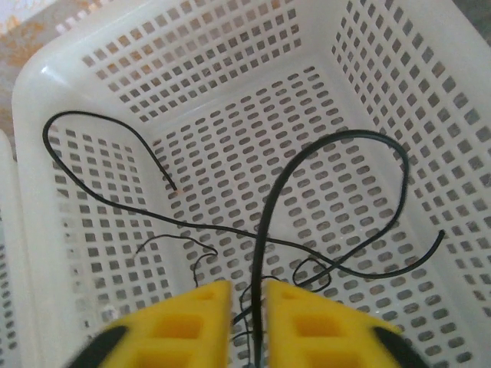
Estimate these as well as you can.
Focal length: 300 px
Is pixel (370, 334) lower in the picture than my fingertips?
Yes.

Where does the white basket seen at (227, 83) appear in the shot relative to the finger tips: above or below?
The white basket seen at (227, 83) appears above the finger tips in the shot.

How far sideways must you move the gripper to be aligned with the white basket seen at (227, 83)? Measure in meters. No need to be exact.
0.02 meters to the left.

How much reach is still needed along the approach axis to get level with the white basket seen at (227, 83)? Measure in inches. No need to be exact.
Something like 9 inches.

